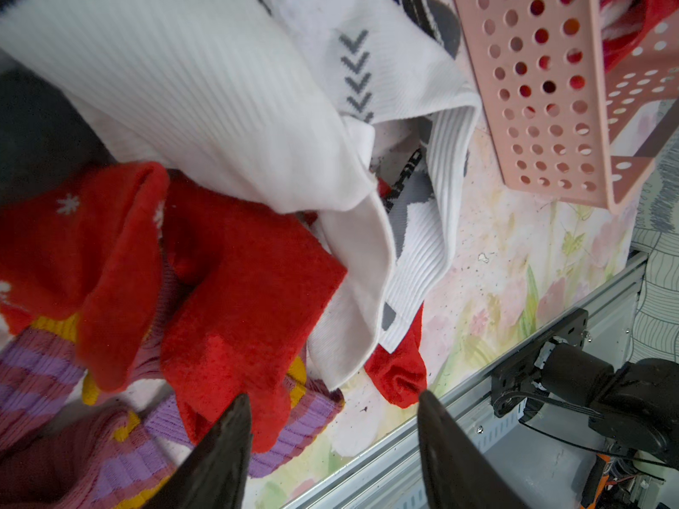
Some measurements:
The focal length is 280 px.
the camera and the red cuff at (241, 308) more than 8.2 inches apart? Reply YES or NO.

NO

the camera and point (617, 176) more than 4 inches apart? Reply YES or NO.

YES

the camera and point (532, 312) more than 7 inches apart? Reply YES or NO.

YES

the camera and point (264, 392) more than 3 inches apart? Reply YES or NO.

YES

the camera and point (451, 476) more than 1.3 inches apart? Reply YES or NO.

YES

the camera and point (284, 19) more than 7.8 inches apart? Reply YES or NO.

NO

